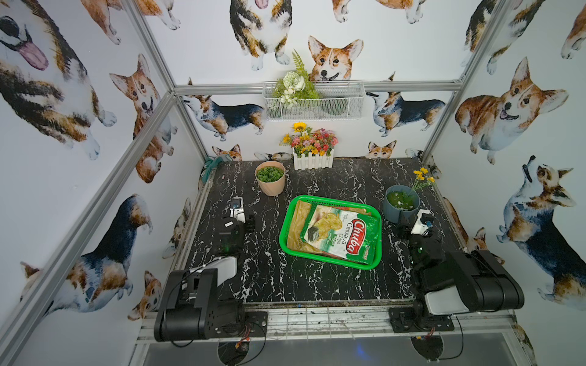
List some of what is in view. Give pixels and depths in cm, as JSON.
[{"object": "teal grey cloth", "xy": [215, 171], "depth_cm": 121.2}, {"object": "pink pot with green plant", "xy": [270, 175], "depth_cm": 101.9}, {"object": "white flower fern bouquet", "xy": [294, 86], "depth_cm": 79.9}]
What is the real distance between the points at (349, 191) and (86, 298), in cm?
96.2
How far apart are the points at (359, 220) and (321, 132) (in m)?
0.465
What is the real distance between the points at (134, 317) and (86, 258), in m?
0.290
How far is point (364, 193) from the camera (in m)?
1.104
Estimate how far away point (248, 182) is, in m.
1.151
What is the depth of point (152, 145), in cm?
81.9
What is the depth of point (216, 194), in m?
1.112
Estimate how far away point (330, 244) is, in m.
0.846
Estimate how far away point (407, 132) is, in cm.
115.5
